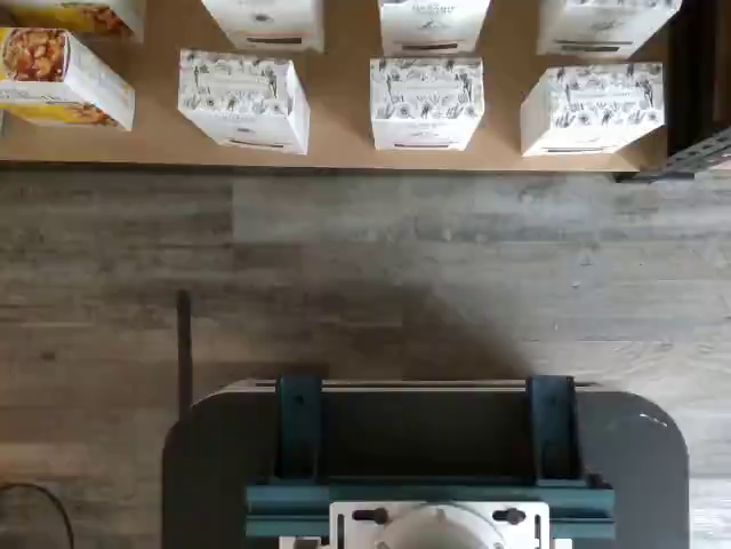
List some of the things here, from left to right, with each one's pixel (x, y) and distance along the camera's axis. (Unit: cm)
yellow and white food box: [48, 77], 74.1 cm
white patterned box: [251, 102], 75.0 cm
white patterned box: [409, 28], 83.3 cm
white patterned box: [417, 103], 74.7 cm
white patterned box: [591, 109], 74.3 cm
white patterned box: [609, 29], 83.1 cm

